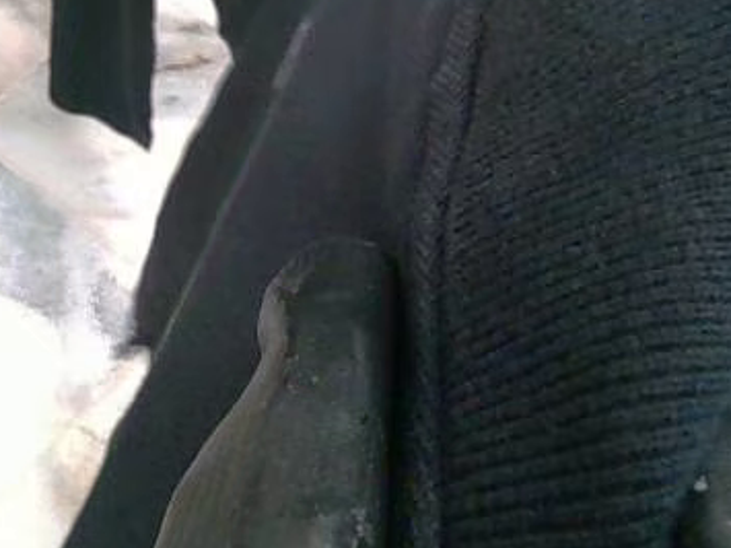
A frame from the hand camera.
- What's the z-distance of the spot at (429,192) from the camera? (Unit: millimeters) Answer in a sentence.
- Looking through the camera, the spot at (429,192) is about 75 millimeters away.
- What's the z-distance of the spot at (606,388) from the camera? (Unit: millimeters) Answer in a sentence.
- Looking through the camera, the spot at (606,388) is about 58 millimeters away.
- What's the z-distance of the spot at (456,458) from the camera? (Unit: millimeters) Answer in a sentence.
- Looking through the camera, the spot at (456,458) is about 64 millimeters away.
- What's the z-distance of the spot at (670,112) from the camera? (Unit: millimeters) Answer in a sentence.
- Looking through the camera, the spot at (670,112) is about 63 millimeters away.
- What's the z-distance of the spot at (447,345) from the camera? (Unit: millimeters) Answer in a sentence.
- Looking through the camera, the spot at (447,345) is about 68 millimeters away.
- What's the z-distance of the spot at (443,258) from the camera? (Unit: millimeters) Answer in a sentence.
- Looking through the camera, the spot at (443,258) is about 72 millimeters away.
